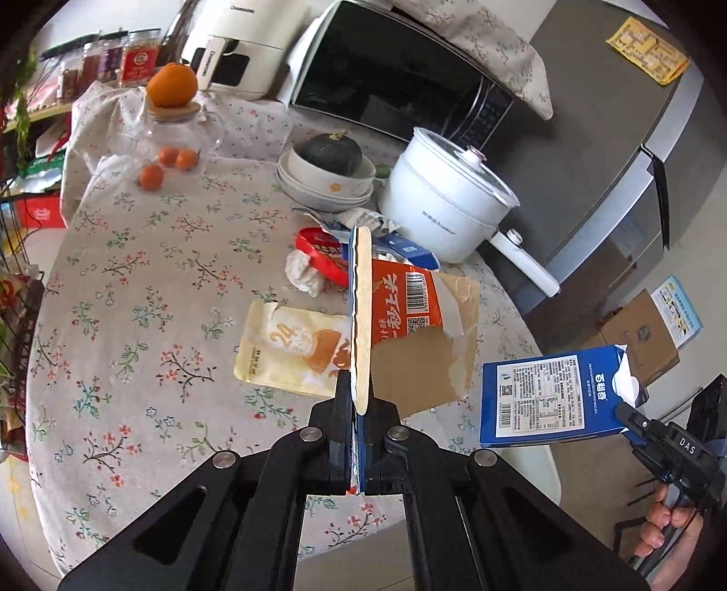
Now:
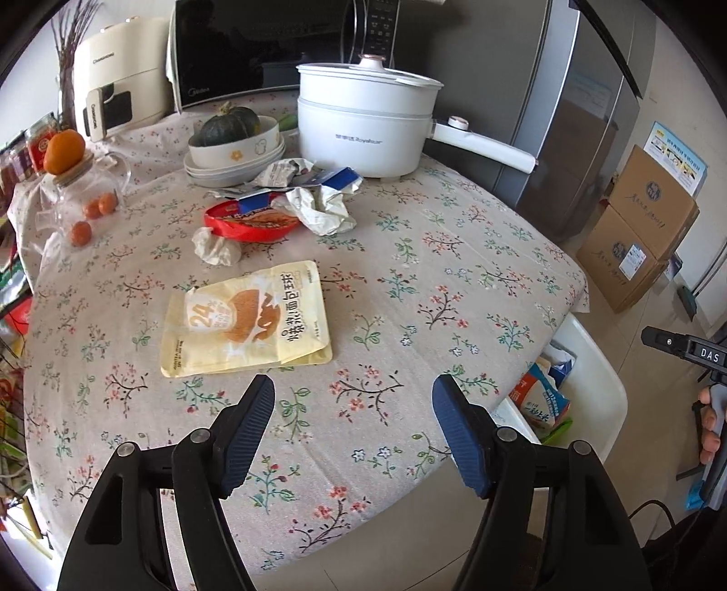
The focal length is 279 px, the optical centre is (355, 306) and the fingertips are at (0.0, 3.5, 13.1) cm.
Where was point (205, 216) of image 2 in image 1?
[296, 235]
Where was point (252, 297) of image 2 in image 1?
[335, 338]
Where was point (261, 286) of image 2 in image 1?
[344, 331]
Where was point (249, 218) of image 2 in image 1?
[334, 256]
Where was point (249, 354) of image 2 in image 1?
[325, 386]
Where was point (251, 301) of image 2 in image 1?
[332, 340]
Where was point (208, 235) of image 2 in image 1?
[307, 263]
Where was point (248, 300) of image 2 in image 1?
[330, 339]
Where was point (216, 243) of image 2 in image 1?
[309, 272]
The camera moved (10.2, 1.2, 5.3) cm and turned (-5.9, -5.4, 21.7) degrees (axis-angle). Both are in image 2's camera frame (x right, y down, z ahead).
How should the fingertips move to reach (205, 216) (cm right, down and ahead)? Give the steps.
Match in image 1: (296, 235)
Lens distortion: too large to triangulate
Depth ≈ 26.4 cm
Right of the camera ≈ -16.5 cm
Down from the camera ≈ -9.9 cm
From the fingertips = (right, down, depth) - fingertips = (-16.5, -9.9, 26.4) - (0.0, 3.5, 13.1) = (-16.5, -13.4, 13.3) cm
Between the fingers? no
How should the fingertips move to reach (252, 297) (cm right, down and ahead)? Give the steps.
Match in image 1: (335, 338)
Lens distortion: small
Without the rotation = (335, 338) rotated by (5.9, 5.4, -21.7) degrees = (369, 310)
Shift in x = 369 - 252 = 117 px
Pixels from centre = 369 - 355 = 14 px
Depth = (focal length * move right - pixels from centre * move ahead) / shift = (279 * 10.2 - 14 * 5.3) / 117 = (2845.8 - 74.2) / 117 = 2771.6 / 117 = 23.7 cm
Right of the camera ≈ -9.2 cm
Down from the camera ≈ -0.8 cm
From the fingertips = (right, down, depth) - fingertips = (-9.2, -0.8, 23.7) - (0.0, 3.5, 13.1) = (-9.2, -4.3, 10.6) cm
Between the fingers? no
